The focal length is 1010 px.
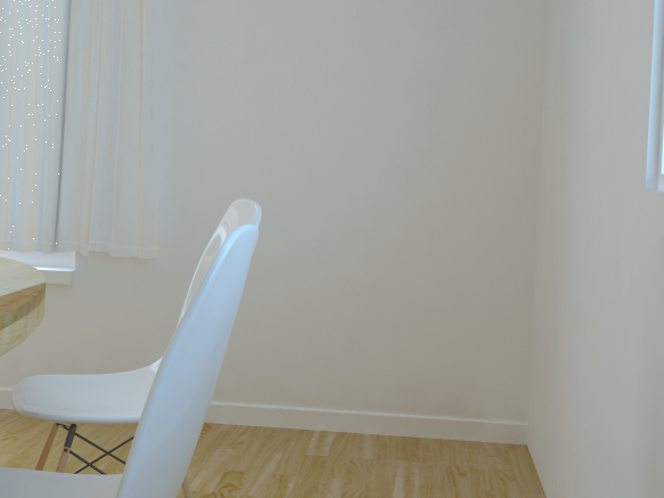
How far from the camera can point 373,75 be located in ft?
11.9

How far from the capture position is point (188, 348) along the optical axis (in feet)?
4.11

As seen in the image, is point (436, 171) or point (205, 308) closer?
point (205, 308)

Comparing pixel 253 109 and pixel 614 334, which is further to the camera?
pixel 253 109

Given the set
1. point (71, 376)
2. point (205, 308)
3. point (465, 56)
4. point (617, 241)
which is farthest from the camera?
point (465, 56)

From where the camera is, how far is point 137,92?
366 centimetres

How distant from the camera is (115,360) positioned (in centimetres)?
381

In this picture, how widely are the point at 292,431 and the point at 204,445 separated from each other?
0.37 meters

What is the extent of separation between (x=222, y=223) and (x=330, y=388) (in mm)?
1527

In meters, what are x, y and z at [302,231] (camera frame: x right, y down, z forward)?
(-0.11, -0.06, 3.71)

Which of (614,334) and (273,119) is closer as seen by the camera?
(614,334)

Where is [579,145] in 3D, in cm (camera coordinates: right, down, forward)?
(66, -28, 272)

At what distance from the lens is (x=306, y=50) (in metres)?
3.65

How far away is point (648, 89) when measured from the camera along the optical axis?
1.69 m

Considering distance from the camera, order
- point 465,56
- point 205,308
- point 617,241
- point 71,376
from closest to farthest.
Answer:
point 205,308
point 617,241
point 71,376
point 465,56

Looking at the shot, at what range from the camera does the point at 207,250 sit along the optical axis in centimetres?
237

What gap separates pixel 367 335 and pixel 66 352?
114cm

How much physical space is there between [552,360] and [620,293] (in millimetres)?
1007

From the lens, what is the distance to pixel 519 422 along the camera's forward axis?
3.70 metres

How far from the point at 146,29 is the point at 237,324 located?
3.72 ft

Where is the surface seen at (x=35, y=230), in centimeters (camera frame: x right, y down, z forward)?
(-108, -7, 363)

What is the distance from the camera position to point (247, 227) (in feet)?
4.50

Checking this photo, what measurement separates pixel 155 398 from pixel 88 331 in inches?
106
